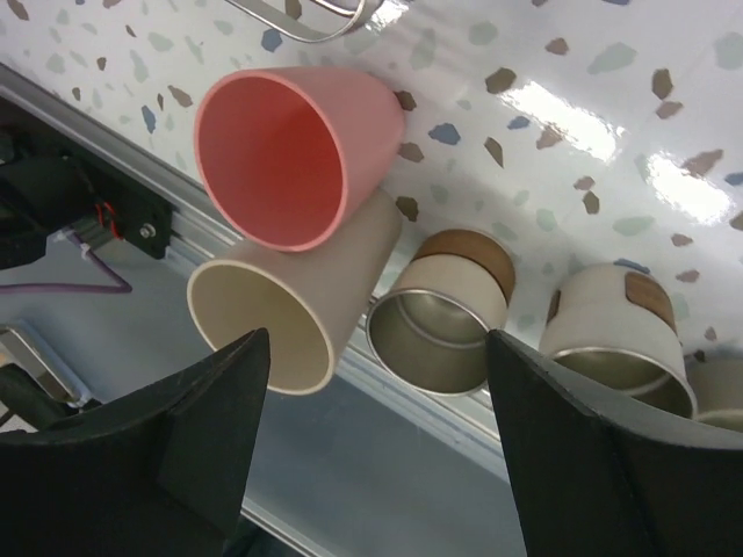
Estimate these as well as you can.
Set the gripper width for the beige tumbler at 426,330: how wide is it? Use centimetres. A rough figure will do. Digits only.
6
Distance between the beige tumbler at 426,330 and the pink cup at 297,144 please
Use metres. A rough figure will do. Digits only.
0.14
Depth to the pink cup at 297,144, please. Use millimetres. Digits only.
249
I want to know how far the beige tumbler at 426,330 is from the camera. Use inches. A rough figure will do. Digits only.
12
